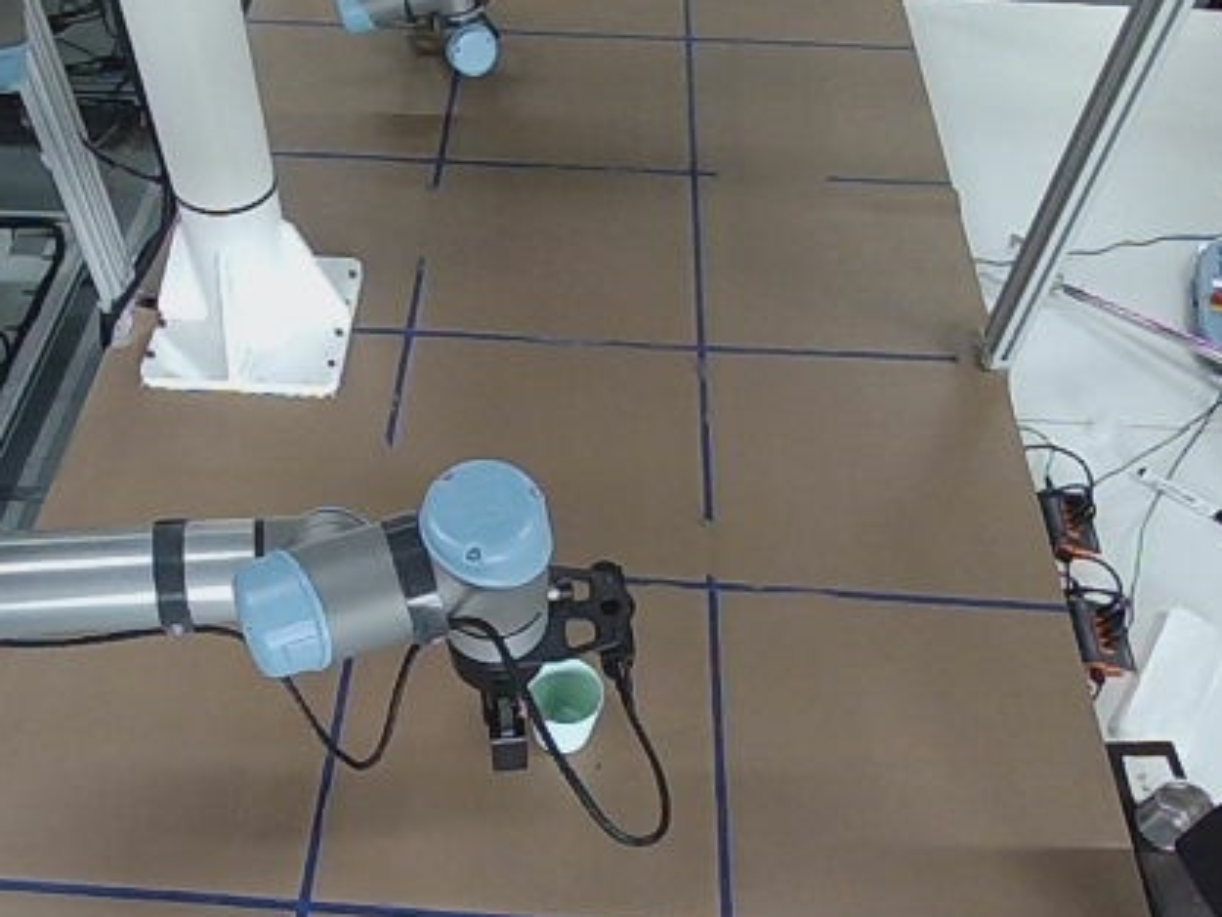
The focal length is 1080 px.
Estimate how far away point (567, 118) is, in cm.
178.2
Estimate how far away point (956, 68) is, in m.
2.079
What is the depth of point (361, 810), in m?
1.083
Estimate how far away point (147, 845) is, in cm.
105.9
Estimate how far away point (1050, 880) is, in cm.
103.9
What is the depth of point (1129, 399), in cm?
156.2
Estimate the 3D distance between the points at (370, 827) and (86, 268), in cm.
83.8
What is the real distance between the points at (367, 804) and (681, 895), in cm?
32.0
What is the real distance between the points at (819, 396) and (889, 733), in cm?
49.8
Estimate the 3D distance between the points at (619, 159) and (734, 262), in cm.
29.5
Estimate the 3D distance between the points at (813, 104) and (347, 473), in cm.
109.3
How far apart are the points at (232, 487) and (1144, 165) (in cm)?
167.5
